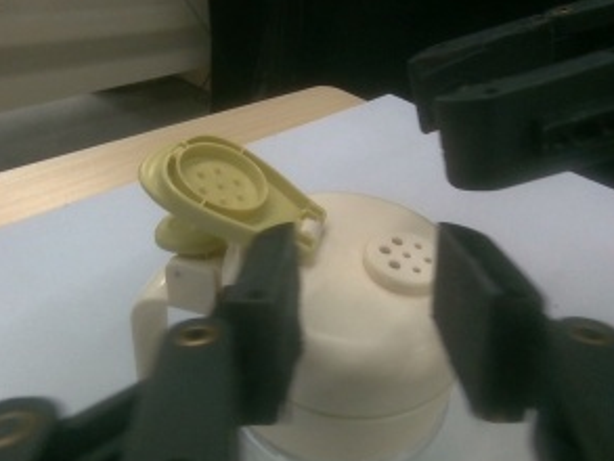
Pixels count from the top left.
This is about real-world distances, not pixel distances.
How far from the spot at (361, 130) is the spot at (198, 162)? Roughly is fine.
roughly 362 millimetres
Camera distance of the spot at (361, 130)? Roughly is fine.
roughly 474 millimetres
dist the spot at (309, 151) to the spot at (608, 112)? Roughly is fine.
roughly 343 millimetres
